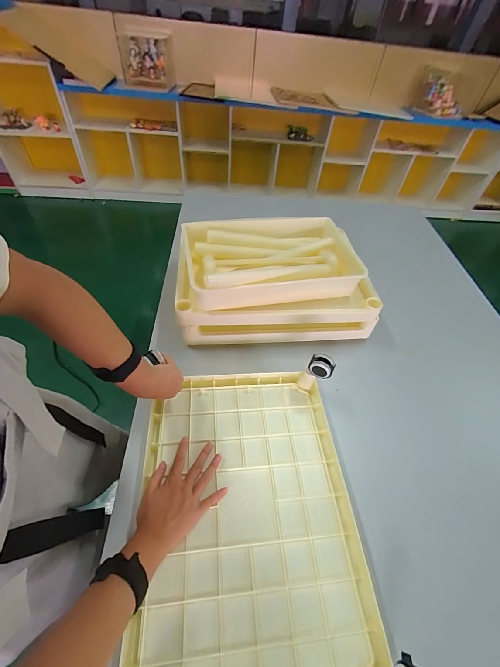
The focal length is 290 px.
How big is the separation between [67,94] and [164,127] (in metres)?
0.65

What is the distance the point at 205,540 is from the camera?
44.8 cm

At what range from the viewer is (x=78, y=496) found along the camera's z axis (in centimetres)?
51.2

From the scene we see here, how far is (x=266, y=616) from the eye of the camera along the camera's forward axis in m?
0.40

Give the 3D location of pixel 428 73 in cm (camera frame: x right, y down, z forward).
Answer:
(110.3, -160.8, 179.8)

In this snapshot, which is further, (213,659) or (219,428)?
(219,428)

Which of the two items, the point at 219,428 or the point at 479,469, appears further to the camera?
the point at 479,469

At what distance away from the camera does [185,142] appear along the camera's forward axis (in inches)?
85.51

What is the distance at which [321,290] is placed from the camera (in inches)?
26.27

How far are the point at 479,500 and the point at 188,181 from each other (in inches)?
102.37

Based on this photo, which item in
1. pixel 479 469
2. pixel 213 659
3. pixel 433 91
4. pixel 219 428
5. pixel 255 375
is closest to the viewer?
pixel 213 659

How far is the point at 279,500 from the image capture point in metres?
0.49

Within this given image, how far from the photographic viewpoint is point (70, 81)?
6.140 feet

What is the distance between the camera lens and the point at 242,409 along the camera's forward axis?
0.59 meters

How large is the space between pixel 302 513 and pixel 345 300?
459 mm

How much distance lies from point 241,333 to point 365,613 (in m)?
0.52

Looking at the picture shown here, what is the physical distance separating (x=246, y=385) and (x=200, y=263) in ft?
1.10

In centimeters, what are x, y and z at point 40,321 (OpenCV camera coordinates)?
(-23.7, -1.4, 33.0)

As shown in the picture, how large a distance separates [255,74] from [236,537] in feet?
7.84

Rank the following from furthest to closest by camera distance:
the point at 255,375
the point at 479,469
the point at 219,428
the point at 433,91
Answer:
the point at 433,91, the point at 479,469, the point at 255,375, the point at 219,428

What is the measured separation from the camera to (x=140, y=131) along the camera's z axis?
220.9 cm

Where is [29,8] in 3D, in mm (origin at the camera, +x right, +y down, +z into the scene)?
(-1257, -1850, 1652)

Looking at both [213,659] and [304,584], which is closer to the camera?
[213,659]
